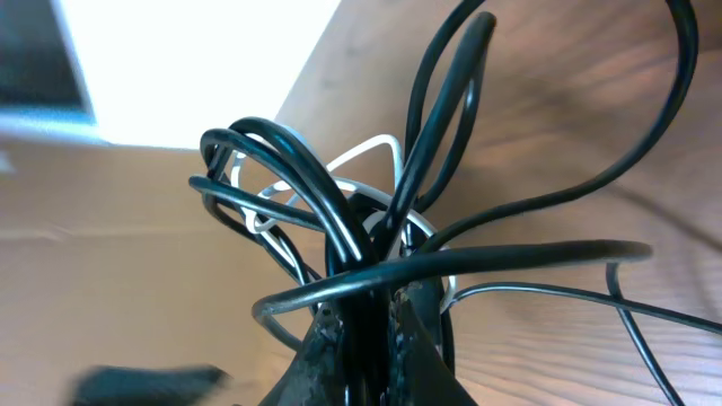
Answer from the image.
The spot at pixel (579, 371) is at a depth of 236 millimetres.
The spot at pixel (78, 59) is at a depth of 625 millimetres.
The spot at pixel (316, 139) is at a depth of 620 millimetres.
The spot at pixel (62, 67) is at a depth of 726 millimetres.
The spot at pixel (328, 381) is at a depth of 62 millimetres.
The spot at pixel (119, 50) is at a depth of 610 millimetres.
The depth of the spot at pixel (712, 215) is 179 millimetres.
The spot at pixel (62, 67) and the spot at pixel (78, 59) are 152 millimetres apart.
